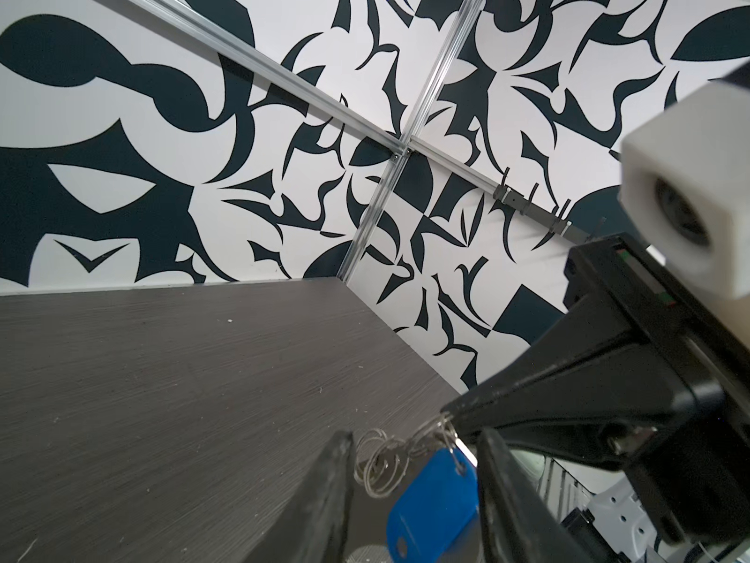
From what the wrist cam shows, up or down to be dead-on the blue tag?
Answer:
down
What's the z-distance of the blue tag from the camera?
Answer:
10.6 cm
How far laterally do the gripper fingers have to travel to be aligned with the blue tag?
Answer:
0.9 cm right
